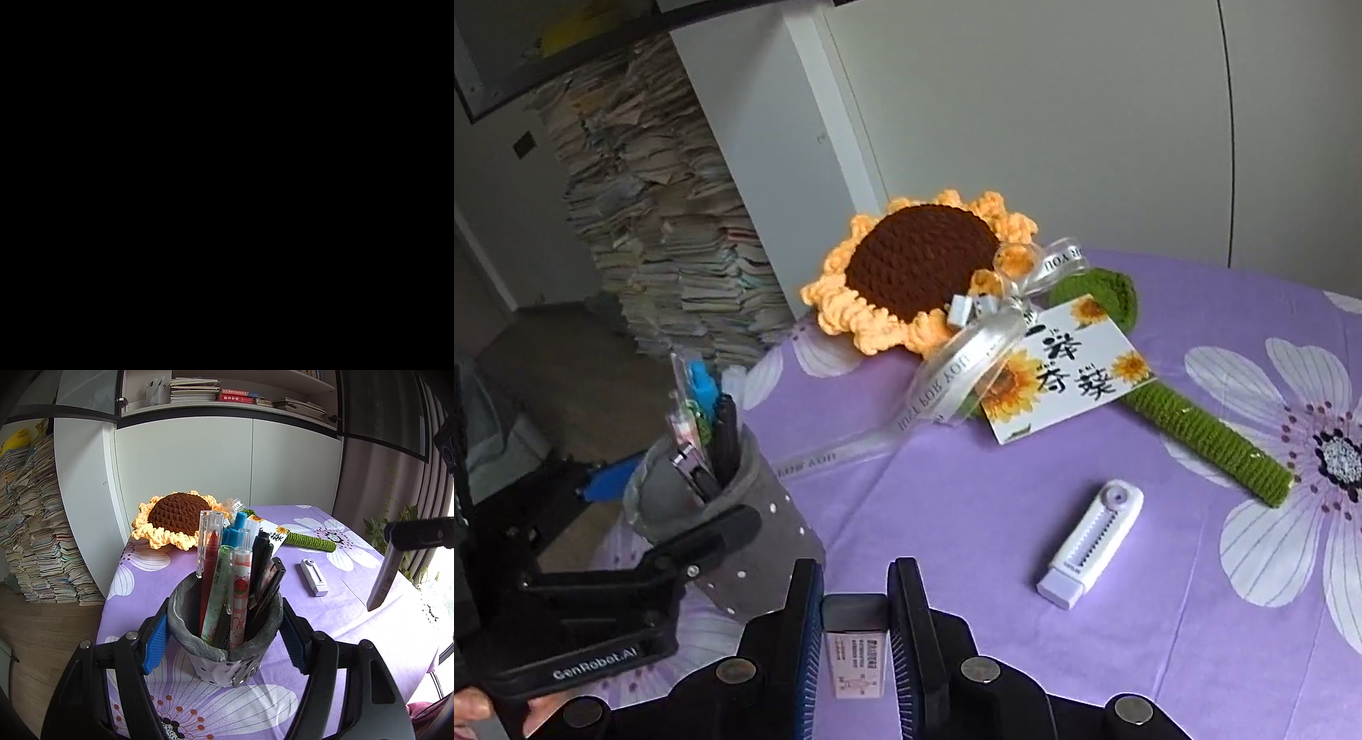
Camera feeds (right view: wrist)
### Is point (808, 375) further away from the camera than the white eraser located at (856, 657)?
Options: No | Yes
Yes

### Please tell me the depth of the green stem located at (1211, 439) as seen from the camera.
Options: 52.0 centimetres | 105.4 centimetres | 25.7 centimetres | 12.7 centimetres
25.7 centimetres

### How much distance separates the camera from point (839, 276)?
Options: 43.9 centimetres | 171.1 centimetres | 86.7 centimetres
43.9 centimetres

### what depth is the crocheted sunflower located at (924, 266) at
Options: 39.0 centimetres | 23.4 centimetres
39.0 centimetres

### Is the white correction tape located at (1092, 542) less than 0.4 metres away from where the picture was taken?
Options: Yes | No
Yes

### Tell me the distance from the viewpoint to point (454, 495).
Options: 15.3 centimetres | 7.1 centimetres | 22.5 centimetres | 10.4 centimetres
10.4 centimetres

